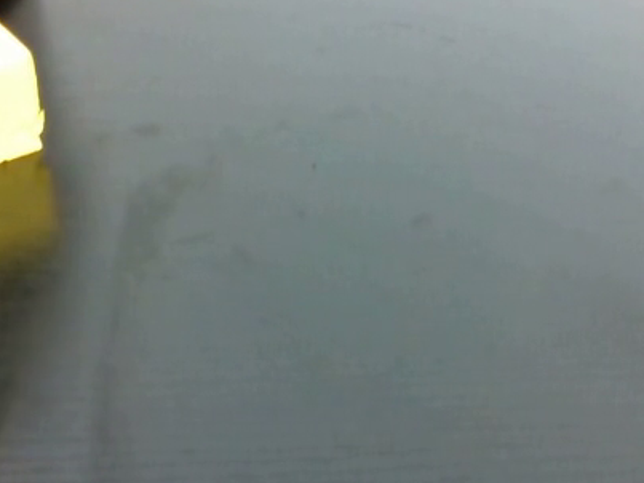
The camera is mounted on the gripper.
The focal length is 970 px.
Query: Distance between the spot at (266, 24) and the spot at (261, 267) please
A. 15.3cm
B. 7.0cm
Result: A.
Query: please estimate depth for the spot at (117, 397)
A. 56.2cm
B. 26.3cm
Result: B.
Query: Checking: how far is the spot at (526, 253) from my camera right now?
A. 31.8cm
B. 20.3cm
Result: A.
Query: Who's closer to the camera, the spot at (448, 463) or the spot at (400, 248)?
A. the spot at (448, 463)
B. the spot at (400, 248)
Result: A.
Query: So how far away from us is the spot at (261, 267) in this picture?
A. 46.4cm
B. 70.7cm
C. 30.5cm
D. 20.0cm
Result: C.
Query: Which would the camera see as farther away: the spot at (357, 426) or the spot at (266, 24)?
A. the spot at (266, 24)
B. the spot at (357, 426)
Result: A.
Query: What is the direct line distance between the spot at (448, 463) and the spot at (117, 397)?
A. 4.4cm
B. 18.8cm
C. 2.1cm
D. 9.1cm
Result: D.
